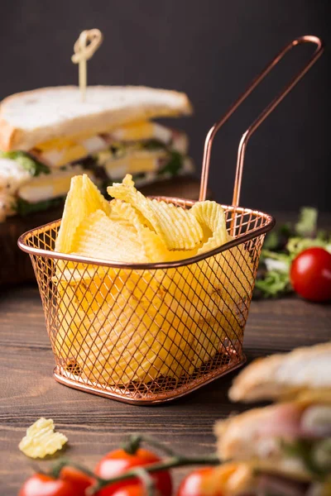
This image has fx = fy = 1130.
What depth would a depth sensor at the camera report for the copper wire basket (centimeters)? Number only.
43.3

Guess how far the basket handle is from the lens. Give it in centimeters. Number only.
48.6

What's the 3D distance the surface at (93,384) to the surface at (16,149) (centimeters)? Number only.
22.0

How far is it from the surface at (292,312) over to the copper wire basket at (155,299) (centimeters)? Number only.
14.7

